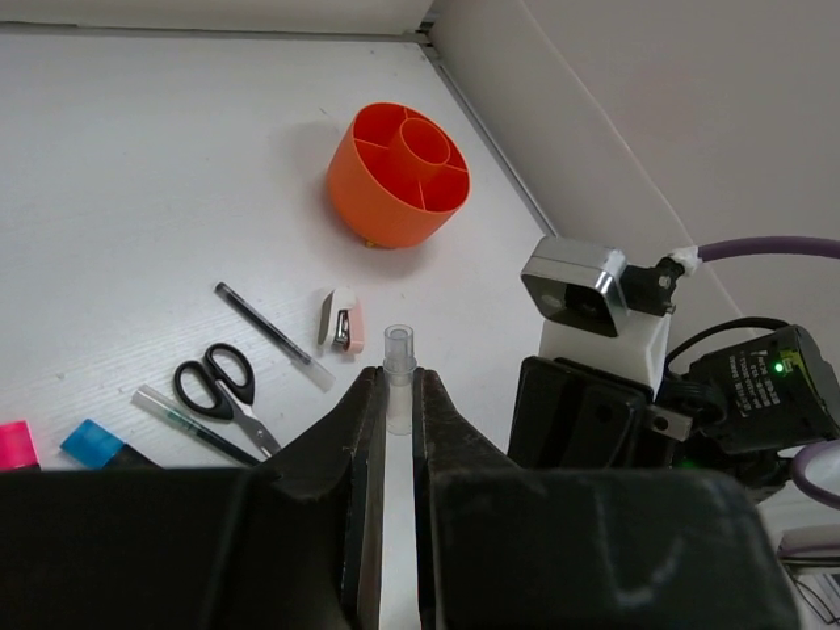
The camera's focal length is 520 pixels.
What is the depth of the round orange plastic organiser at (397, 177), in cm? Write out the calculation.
Actual span ≈ 14.9 cm
Edge pixels: (344, 225), (441, 128)
Apparent span = sqrt((441 - 344)^2 + (225 - 128)^2) = 137 px
Depth = focal length * actual span / apparent span = 520 * 14.9 / 137 = 56.6 cm
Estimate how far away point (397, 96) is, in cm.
74.8
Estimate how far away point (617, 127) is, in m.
0.743
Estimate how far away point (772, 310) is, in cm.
68.9
